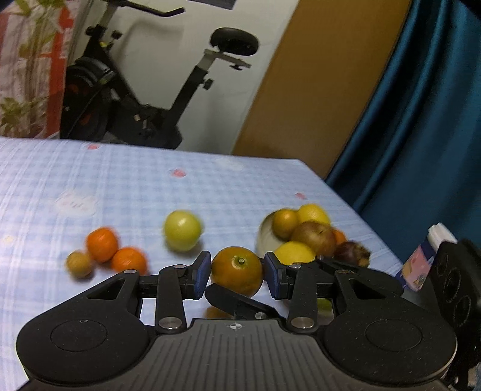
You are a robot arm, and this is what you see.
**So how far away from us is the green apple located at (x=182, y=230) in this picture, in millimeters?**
226 mm

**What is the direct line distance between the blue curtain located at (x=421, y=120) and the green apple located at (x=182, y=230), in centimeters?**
63.7 cm

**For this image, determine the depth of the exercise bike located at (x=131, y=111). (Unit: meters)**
0.855 m

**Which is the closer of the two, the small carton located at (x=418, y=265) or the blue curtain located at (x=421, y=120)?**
the small carton

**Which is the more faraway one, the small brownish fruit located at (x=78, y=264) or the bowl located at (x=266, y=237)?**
the bowl

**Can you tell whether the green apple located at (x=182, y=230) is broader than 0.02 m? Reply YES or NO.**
YES

